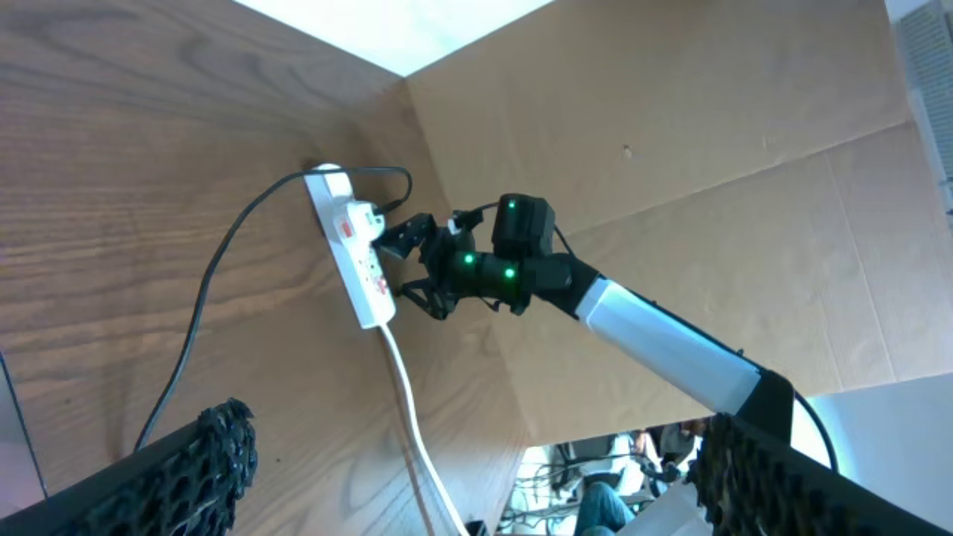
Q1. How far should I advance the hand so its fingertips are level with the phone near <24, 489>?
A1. Approx. 4.4 inches.

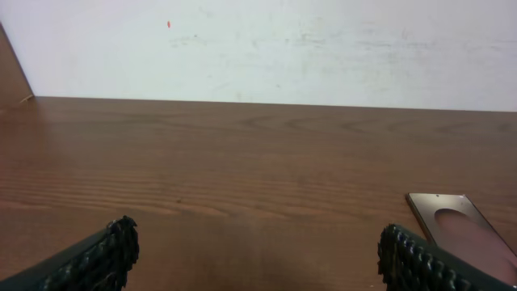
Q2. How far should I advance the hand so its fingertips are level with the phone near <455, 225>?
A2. Approx. 6.5 inches.

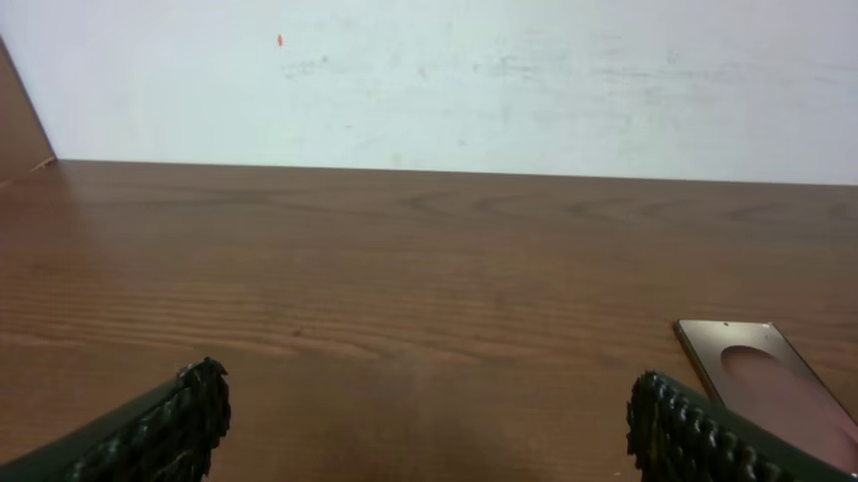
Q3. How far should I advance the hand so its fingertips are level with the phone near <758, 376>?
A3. Approx. 6.3 inches.

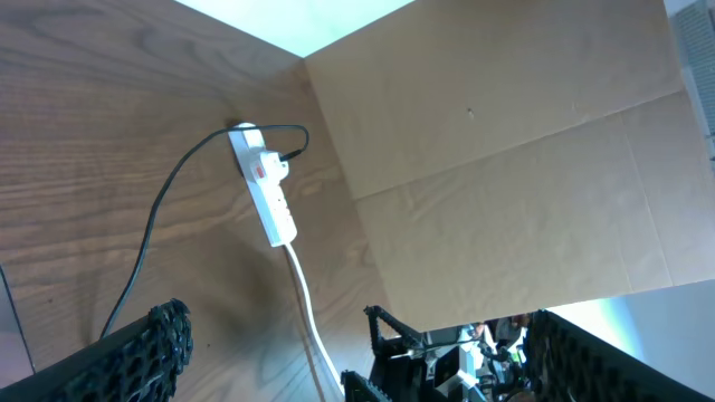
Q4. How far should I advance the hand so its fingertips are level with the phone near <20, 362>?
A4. Approx. 4.4 inches.

